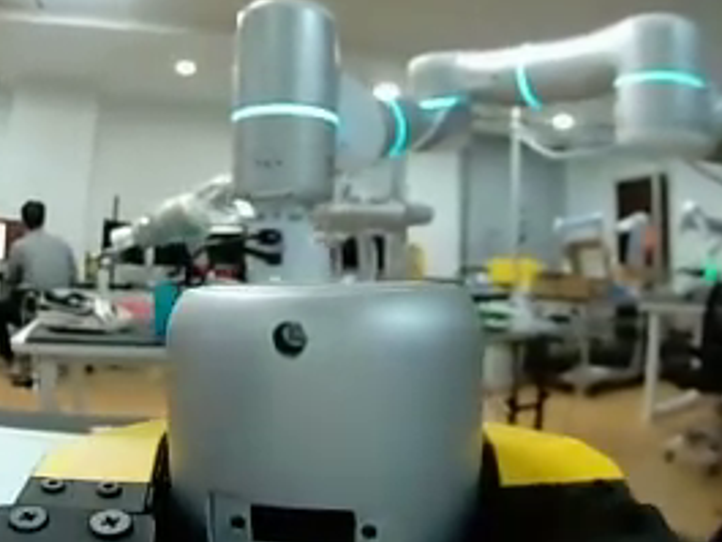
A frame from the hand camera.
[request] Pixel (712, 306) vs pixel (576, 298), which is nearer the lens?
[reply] Pixel (712, 306)
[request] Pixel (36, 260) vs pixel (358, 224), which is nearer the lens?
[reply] Pixel (358, 224)
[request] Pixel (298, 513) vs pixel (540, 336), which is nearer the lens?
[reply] Pixel (298, 513)
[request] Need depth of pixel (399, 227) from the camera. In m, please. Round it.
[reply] About 2.3 m
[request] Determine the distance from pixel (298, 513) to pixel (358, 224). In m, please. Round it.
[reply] About 2.1 m
